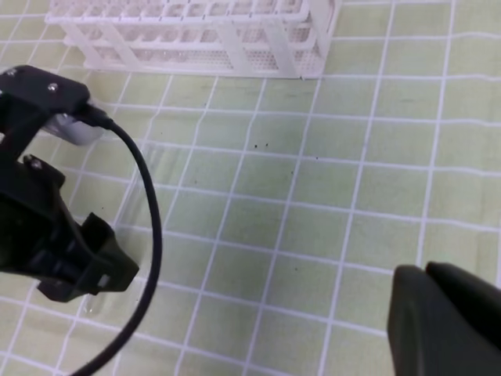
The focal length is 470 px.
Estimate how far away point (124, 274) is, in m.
0.343
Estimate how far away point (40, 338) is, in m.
0.370
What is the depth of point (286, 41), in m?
0.364
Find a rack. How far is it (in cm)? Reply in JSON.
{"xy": [195, 31], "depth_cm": 39.3}
